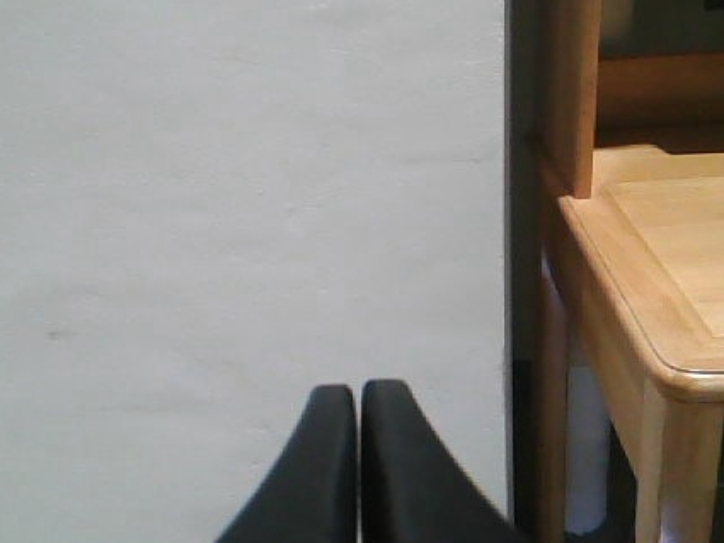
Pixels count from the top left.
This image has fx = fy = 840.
In this photo, of point (138, 358) and point (488, 34), the one closer to the camera is point (488, 34).
The range from the camera to point (363, 484) is ten centimetres.
As for point (545, 40) and point (590, 405), the farther away is point (590, 405).
Looking through the camera, point (617, 167) is about eighty-five centimetres away.
Looking through the camera, point (264, 118) is about seventy-six centimetres away.
